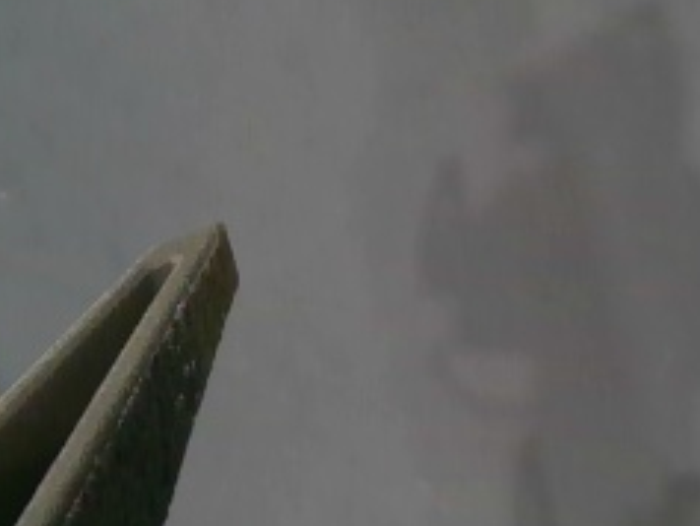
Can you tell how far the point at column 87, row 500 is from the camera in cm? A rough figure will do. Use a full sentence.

The camera is separated from the point at column 87, row 500 by 9 centimetres.

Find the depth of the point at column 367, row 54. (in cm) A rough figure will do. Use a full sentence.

In camera coordinates, the point at column 367, row 54 has a depth of 34 centimetres.

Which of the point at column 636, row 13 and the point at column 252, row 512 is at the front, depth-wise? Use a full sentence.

Depth-wise, of the point at column 636, row 13 and the point at column 252, row 512, the nearer is the point at column 636, row 13.

